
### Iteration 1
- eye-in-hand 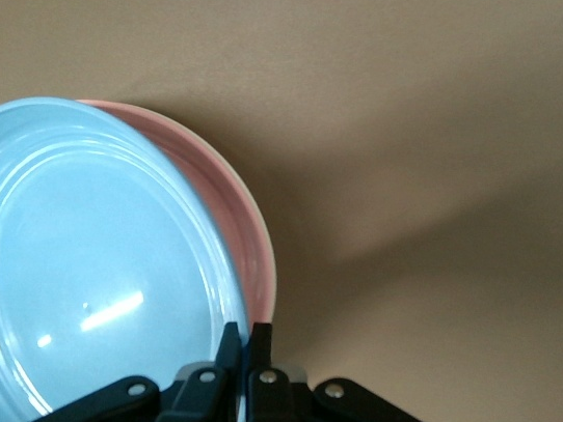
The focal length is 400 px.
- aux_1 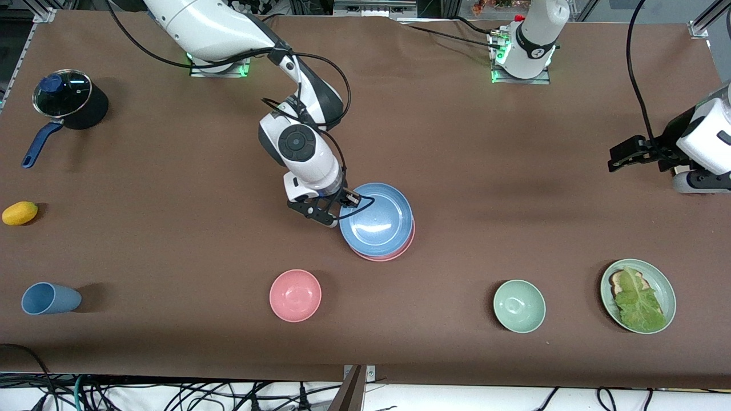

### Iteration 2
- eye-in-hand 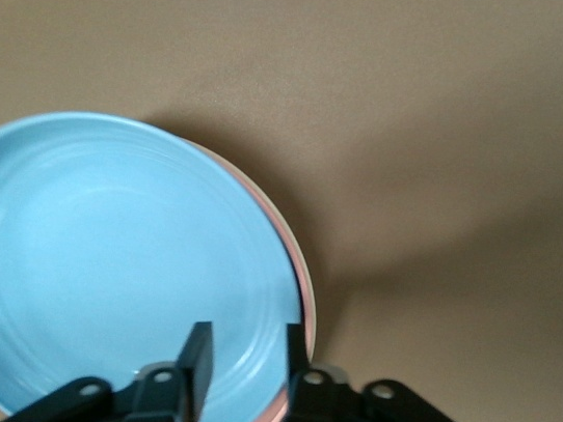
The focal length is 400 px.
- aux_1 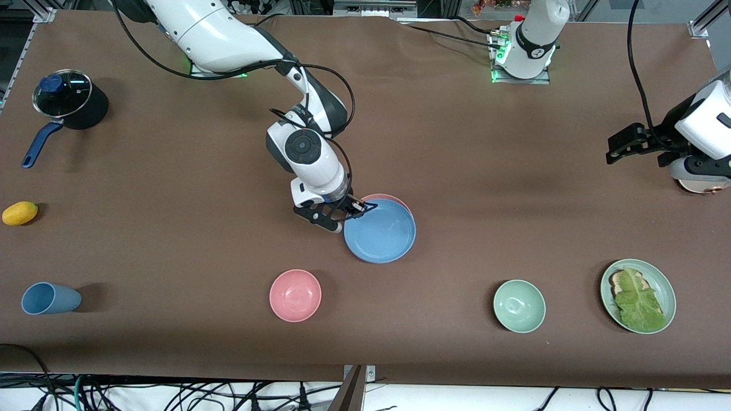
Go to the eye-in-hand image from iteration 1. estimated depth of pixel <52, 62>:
24.1 centimetres
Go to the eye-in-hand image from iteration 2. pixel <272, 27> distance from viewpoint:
20.8 centimetres
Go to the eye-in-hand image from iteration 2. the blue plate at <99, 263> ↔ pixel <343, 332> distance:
14.8 centimetres
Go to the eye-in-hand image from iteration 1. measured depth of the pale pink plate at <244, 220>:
20.0 centimetres
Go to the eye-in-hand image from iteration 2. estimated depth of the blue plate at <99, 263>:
23.6 centimetres
